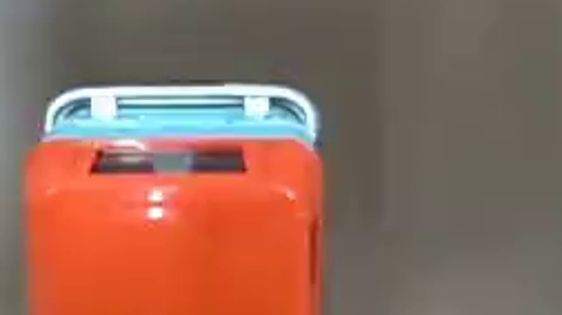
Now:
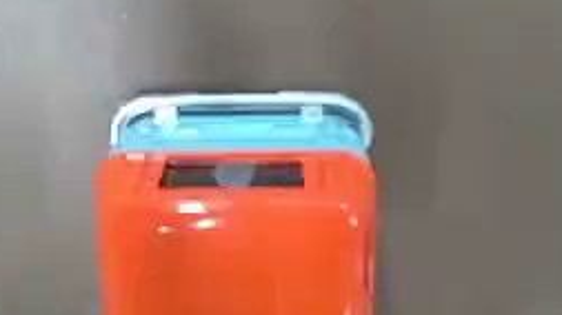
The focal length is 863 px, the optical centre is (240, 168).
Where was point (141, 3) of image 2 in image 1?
out of view
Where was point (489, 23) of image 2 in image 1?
out of view
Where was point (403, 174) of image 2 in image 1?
out of view
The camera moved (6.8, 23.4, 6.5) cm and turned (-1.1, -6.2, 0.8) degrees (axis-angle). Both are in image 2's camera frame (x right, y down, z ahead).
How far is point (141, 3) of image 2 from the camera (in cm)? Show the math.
In image 1: out of view, so can't triangulate
Depth by eye ≈ 16.8 cm
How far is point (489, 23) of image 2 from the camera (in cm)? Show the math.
In image 1: out of view, so can't triangulate
Depth by eye ≈ 17.1 cm
